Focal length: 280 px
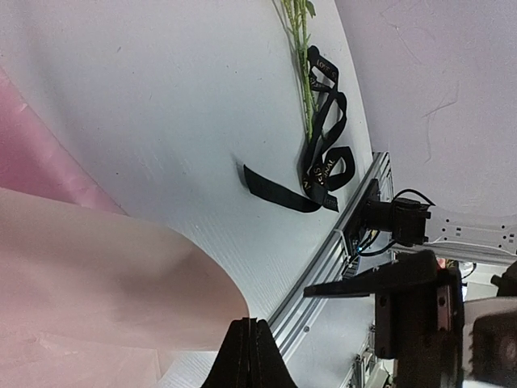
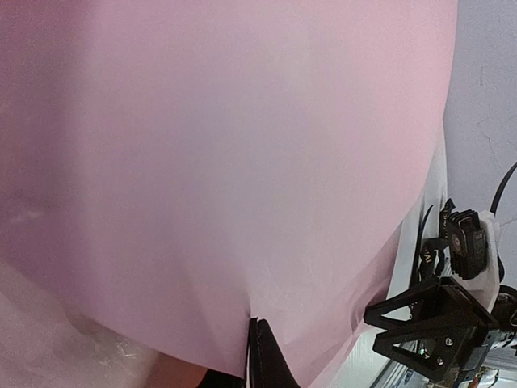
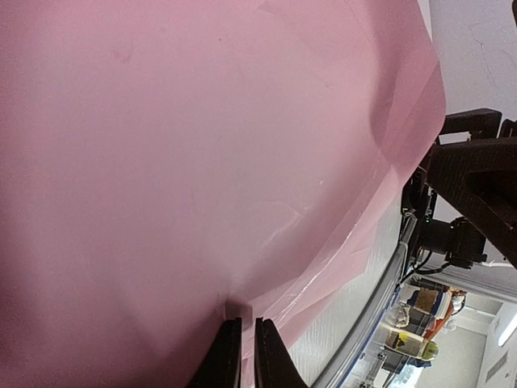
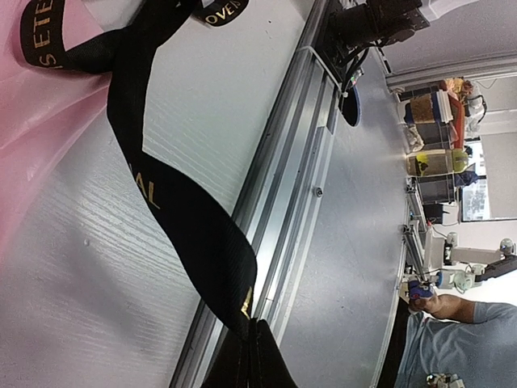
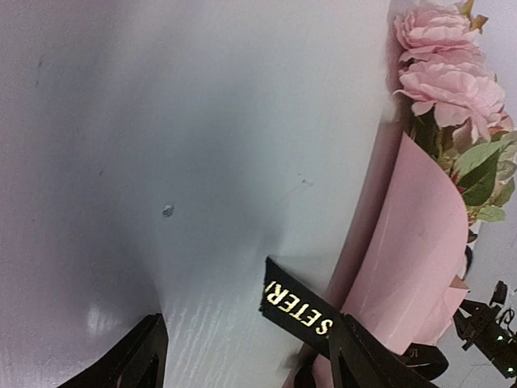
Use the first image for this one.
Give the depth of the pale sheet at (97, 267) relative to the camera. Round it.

19 centimetres

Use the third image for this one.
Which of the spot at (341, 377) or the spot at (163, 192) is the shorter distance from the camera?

the spot at (163, 192)

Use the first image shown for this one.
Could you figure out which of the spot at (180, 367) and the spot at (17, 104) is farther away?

the spot at (180, 367)

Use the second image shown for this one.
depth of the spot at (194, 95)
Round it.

12 centimetres

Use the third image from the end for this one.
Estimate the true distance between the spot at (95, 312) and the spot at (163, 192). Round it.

4 centimetres

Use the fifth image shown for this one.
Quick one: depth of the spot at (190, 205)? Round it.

9 centimetres

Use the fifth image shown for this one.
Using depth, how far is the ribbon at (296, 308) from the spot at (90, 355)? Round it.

10 centimetres

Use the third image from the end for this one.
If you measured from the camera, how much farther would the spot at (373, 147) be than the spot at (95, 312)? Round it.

9 centimetres

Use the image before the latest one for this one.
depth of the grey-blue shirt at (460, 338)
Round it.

61 centimetres

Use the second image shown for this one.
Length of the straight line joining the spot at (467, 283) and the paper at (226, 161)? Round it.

22 centimetres

